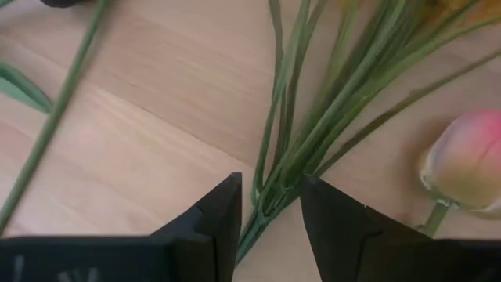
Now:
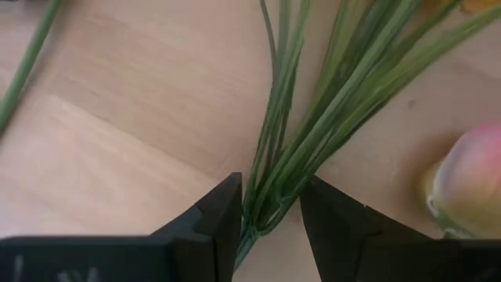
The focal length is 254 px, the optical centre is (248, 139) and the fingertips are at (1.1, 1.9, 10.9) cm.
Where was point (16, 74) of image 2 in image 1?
[69, 70]
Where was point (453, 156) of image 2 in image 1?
[444, 138]
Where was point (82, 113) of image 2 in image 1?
[124, 103]
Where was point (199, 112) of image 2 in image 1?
[221, 101]
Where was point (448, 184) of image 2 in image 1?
[439, 161]
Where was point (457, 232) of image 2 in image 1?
[446, 202]
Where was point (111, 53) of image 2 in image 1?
[147, 50]
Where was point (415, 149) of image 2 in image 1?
[413, 132]
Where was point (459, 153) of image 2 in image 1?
[449, 135]
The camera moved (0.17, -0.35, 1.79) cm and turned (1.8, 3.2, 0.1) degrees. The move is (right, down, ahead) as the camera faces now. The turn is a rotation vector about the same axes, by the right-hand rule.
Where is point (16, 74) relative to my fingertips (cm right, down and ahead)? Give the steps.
Same point in image 1: (69, 70)
Lens distortion: small
Corrected for the turn = (69, 70) rotated by (-1.8, -3.2, -0.1) degrees = (48, 76)
Parallax in x = 48 - 16 = 32 px
Pixels from centre = 48 - 248 = -200 px
Depth = (focal length * move right - pixels from centre * move ahead) / parallax = (254 * 0.17 - (-200) * 1.79) / 32 = (43.18 - (-358)) / 32 = 401.18 / 32 = 12.5 cm
Right of the camera: about -11.6 cm
Down from the camera: about -3.3 cm
Offset = (right, down, depth) - fingertips = (-11.6, -3.3, 12.5) - (1.1, 1.9, 10.9) = (-12.7, -5.2, 1.6) cm
If I closed now, would that point be between the fingertips? no
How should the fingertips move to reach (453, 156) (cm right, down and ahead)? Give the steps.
Same point in image 1: (444, 138)
Lens distortion: small
Corrected for the turn = (444, 138) rotated by (-1.8, -3.2, -0.1) degrees = (422, 146)
Parallax in x = 422 - 453 = -31 px
Pixels from centre = 422 - 248 = 174 px
Depth = (focal length * move right - pixels from centre * move ahead) / parallax = (254 * 0.17 - 174 * 1.79) / (-31) = (43.18 - 311.46) / (-31) = -268.28 / (-31) = 8.7 cm
Right of the camera = (x - centre x) * depth / focal length = (453 - 248) * 8.7 / 254 = 7.0 cm
Down from the camera = (y - centre y) * depth / focal length = (156 - 139) * 8.7 / 254 = 0.6 cm
Offset = (right, down, depth) - fingertips = (7.0, 0.6, 8.7) - (1.1, 1.9, 10.9) = (5.9, -1.3, -2.2) cm
If I closed now, would that point be between the fingertips? no
